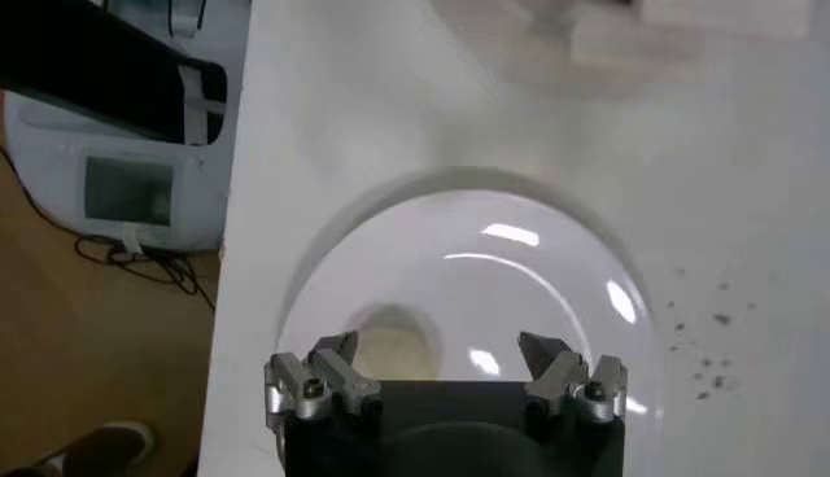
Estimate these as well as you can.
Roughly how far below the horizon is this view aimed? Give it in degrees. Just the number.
86
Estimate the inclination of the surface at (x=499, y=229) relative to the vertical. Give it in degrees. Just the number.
70
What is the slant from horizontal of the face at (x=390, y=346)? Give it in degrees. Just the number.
7
